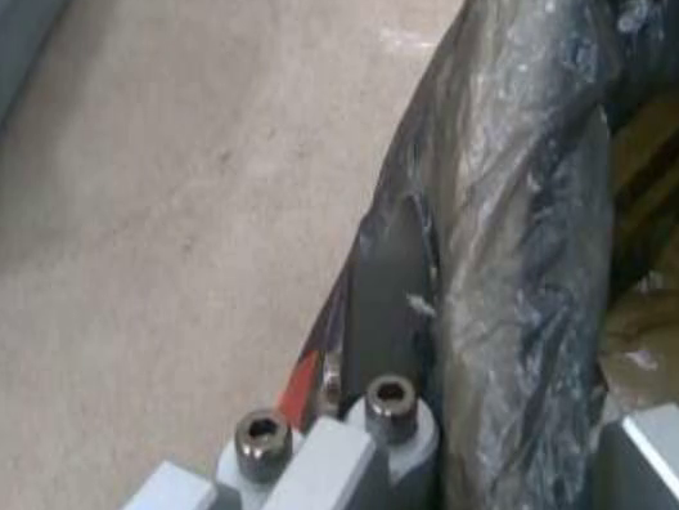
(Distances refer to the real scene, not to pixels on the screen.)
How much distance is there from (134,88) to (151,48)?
5.2 cm

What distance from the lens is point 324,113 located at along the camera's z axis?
685mm

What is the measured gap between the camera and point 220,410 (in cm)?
53.0

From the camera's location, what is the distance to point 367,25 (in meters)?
0.751

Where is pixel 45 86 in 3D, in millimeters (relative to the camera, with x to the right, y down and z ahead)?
(-337, -145, 727)

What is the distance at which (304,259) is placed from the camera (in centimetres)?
59.6

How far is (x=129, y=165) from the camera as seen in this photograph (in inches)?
26.20

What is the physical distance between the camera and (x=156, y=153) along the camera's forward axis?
2.203 ft

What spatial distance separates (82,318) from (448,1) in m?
0.499

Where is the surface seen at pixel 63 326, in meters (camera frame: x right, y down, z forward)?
(-0.250, 0.049, 0.577)

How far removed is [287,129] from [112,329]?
0.237 metres

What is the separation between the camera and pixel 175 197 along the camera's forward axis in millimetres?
641

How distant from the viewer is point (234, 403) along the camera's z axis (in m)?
0.533

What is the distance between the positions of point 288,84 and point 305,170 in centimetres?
10.3

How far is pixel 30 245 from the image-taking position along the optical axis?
62.3 centimetres

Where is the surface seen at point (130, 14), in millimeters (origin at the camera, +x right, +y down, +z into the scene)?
(-259, -225, 784)
